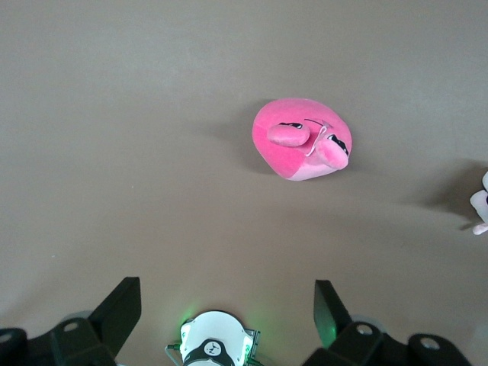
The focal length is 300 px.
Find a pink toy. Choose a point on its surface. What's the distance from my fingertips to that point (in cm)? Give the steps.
Where the fingertips would meet: pixel (227, 297), depth: about 16.4 cm
Pink toy: pixel (300, 136), depth: about 42.7 cm
Forward = object depth - fingertip depth = 42.7 - 16.4 = 26.3 cm
Right of the fingertips: about 8.9 cm
Down from the fingertips: about -13.4 cm
Distance = sqrt(forward^2 + right^2 + down^2) = sqrt(26.3^2 + 8.9^2 + (-13.4)^2) = 30.8 cm
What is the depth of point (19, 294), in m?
0.778
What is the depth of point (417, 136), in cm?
60.2
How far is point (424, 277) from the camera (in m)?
0.671
